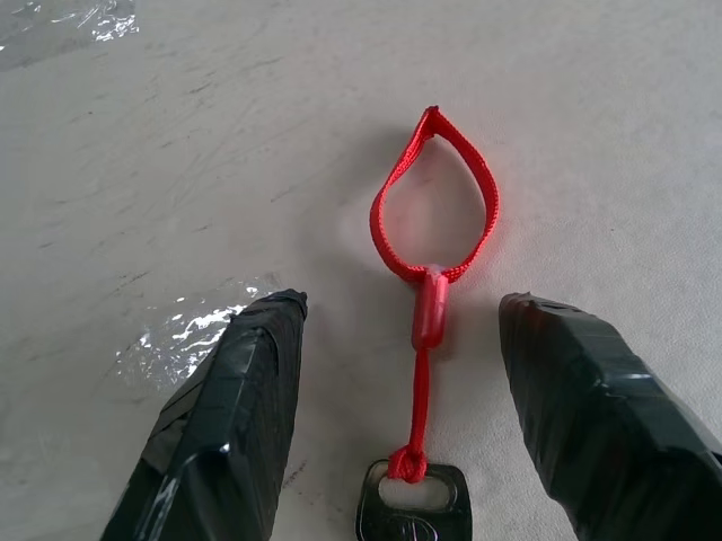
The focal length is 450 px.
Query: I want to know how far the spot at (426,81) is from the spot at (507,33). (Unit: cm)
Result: In the real scene, the spot at (426,81) and the spot at (507,33) are separated by 3.2 cm, point to point.
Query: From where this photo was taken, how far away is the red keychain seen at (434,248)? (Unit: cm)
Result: Looking through the camera, the red keychain seen at (434,248) is about 11.3 cm away.
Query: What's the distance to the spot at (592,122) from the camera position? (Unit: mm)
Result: Measured from the camera, the spot at (592,122) is 123 mm away.
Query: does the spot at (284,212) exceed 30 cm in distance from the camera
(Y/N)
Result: N
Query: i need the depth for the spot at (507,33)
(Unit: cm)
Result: The distance from the camera to the spot at (507,33) is 13.8 cm.
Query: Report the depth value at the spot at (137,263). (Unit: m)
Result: The spot at (137,263) lies at roughly 0.119 m from the camera.
